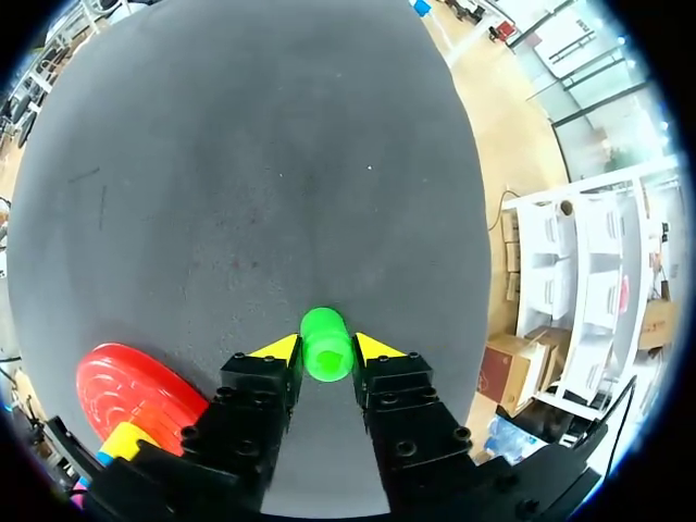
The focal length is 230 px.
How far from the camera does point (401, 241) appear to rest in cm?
14.9

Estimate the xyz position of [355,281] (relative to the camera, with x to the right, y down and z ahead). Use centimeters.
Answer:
(1.2, 1.7, 14.3)

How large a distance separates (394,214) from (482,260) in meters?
0.088

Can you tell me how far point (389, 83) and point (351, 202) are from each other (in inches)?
4.73

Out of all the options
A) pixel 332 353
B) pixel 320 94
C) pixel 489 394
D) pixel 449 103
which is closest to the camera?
pixel 332 353

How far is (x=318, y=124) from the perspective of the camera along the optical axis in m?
0.142

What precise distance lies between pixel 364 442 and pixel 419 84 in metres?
0.317

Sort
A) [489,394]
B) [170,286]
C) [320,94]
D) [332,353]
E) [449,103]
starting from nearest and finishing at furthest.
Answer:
[332,353] < [170,286] < [320,94] < [449,103] < [489,394]

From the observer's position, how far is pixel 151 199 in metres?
0.119

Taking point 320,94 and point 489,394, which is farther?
point 489,394

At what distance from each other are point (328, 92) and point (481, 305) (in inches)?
8.20

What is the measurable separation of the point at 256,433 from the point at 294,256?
10.2 centimetres

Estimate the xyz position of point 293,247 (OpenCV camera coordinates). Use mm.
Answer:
(-25, -4, 137)

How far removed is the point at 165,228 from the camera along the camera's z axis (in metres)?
0.122

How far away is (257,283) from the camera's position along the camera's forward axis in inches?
5.23

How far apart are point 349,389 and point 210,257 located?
0.128 m

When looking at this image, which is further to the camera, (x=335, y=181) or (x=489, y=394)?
(x=489, y=394)

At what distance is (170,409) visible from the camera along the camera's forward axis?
9.6cm

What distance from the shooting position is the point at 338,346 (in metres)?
0.095

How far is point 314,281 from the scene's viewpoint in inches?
5.47

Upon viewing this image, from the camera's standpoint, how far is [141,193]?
0.117 meters

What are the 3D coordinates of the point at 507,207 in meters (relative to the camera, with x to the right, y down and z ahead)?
(1.005, -0.276, 1.051)

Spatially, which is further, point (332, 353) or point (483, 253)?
point (483, 253)
